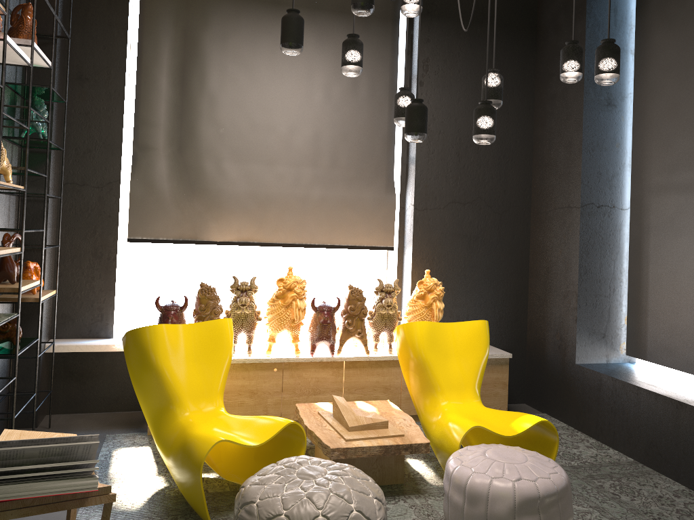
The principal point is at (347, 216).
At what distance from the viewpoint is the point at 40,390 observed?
4209 millimetres

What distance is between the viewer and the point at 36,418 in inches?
164

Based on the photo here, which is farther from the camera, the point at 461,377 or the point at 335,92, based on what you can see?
the point at 335,92

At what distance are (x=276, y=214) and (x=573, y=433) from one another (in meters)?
2.83

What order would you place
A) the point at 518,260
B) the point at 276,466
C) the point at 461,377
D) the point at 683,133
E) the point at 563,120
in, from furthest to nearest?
the point at 518,260 → the point at 563,120 → the point at 683,133 → the point at 461,377 → the point at 276,466

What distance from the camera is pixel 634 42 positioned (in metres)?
4.79

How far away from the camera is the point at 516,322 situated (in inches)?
207

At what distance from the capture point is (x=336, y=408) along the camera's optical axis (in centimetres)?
360

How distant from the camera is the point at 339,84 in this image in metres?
5.08

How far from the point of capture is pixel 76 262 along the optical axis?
4.52 m

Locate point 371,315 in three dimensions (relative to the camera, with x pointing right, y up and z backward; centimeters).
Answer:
(18, -75, -454)

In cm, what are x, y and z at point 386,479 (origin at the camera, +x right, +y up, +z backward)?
(23, -151, -344)

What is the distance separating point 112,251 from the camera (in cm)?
459

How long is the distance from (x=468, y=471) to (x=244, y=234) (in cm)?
270

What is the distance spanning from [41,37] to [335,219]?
8.39ft

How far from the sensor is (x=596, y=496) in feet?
11.1

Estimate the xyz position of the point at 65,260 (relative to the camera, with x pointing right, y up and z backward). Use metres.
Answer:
(-2.11, -0.33, -4.50)

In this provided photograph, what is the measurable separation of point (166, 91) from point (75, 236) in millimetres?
1310

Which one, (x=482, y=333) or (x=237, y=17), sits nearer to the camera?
(x=482, y=333)

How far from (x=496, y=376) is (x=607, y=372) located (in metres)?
0.82

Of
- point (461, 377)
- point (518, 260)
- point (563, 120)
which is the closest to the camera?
point (461, 377)

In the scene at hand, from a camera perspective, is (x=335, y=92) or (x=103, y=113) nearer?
(x=103, y=113)

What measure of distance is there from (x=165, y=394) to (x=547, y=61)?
13.2 feet
